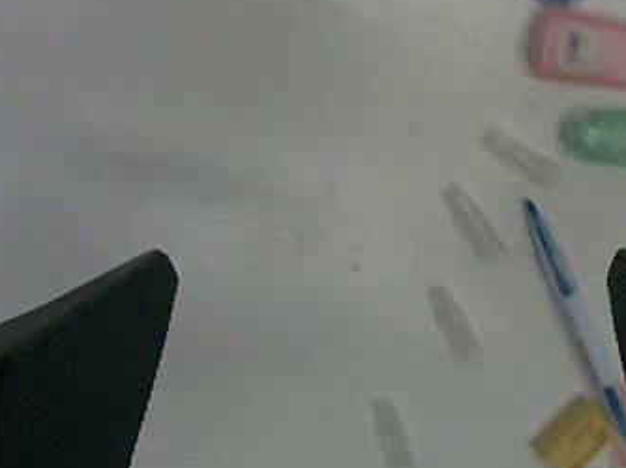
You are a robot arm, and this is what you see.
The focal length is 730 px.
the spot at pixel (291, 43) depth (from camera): 9.7 inches
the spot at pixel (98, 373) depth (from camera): 4.9 inches
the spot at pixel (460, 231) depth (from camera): 11.1 inches
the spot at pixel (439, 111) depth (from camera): 10.4 inches
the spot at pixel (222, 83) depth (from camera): 9.7 inches
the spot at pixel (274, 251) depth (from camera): 10.6 inches
